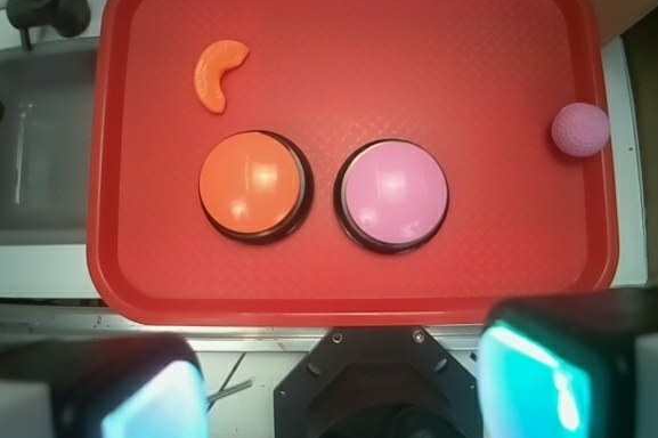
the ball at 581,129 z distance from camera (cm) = 28.4
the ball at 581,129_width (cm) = 4.4
